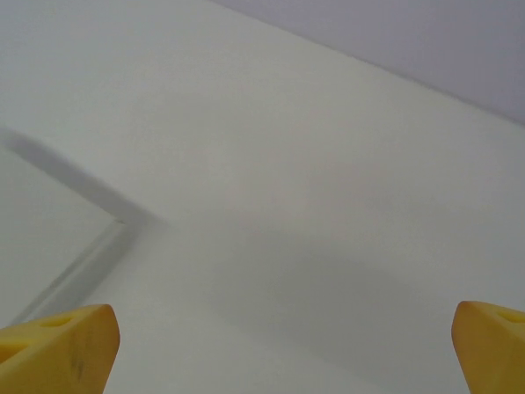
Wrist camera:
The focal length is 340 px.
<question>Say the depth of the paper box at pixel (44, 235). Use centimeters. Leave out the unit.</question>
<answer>26.6</answer>
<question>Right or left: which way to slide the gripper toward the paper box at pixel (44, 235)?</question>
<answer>left</answer>
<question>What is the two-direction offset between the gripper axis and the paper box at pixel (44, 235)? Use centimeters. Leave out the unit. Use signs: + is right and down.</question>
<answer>-18.8, 7.5</answer>
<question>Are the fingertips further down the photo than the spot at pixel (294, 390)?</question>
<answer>no</answer>
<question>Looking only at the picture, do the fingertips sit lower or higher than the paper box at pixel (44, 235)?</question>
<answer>lower</answer>
